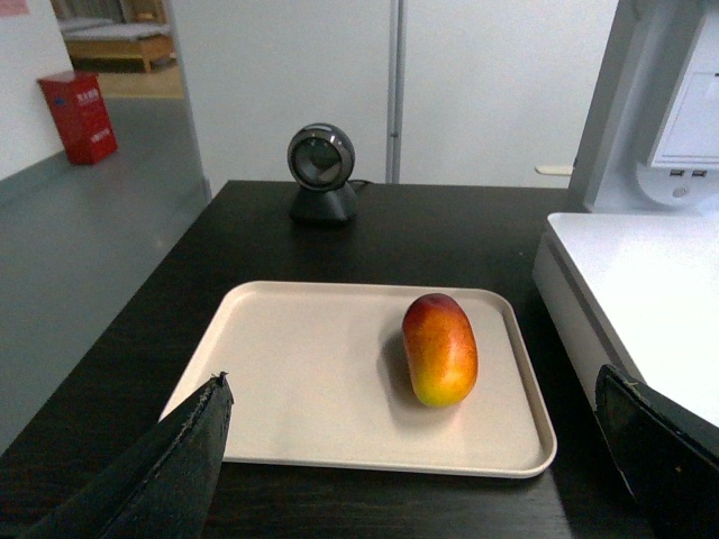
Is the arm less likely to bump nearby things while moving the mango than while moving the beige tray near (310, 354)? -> Yes.
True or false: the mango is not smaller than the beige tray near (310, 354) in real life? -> False.
